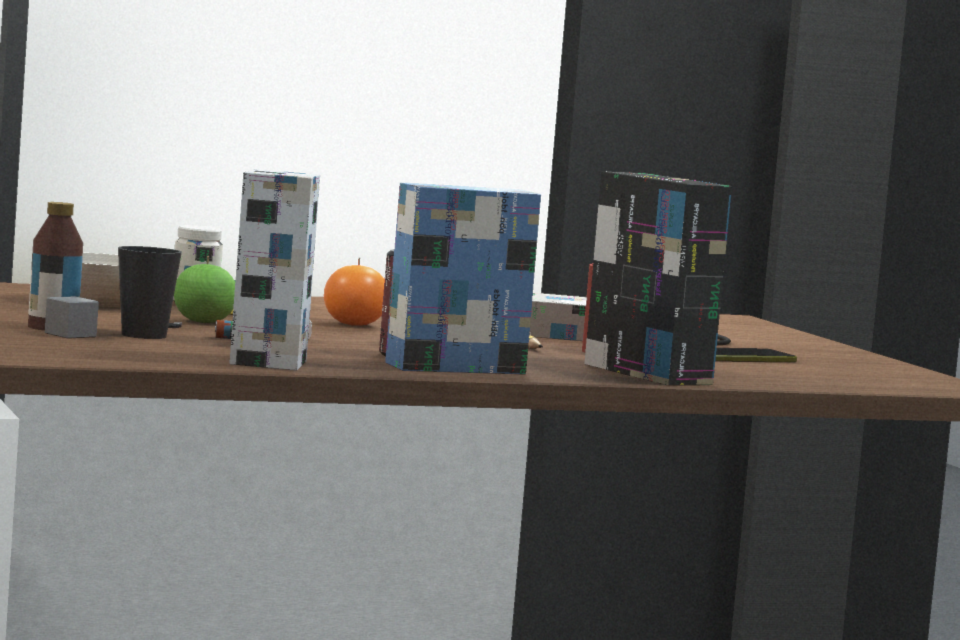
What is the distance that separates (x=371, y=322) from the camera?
3.12m

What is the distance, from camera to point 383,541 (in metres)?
5.67

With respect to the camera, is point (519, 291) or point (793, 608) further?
point (793, 608)

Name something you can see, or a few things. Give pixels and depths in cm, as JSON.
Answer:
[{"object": "phone", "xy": [753, 355], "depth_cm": 308.7}, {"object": "cup", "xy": [147, 289], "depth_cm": 281.5}]

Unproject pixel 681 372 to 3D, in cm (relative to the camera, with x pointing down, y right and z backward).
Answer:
(6.0, 22.9, -280.6)

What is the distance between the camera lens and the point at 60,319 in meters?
2.78

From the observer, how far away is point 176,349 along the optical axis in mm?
2760

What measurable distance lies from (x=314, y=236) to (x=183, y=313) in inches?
13.79

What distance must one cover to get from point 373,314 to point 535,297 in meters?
0.23

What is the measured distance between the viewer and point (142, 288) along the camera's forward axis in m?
2.81

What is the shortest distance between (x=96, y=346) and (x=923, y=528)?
2.41 metres

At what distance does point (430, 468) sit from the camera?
667.5 centimetres

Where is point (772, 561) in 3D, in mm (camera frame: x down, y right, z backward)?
(432, 524, -4422)

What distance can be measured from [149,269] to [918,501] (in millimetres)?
2304

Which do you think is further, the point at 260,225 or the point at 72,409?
the point at 72,409

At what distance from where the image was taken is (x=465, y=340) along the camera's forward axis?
276.1 cm

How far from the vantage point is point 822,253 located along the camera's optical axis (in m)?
4.37

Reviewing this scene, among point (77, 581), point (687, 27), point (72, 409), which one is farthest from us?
point (72, 409)
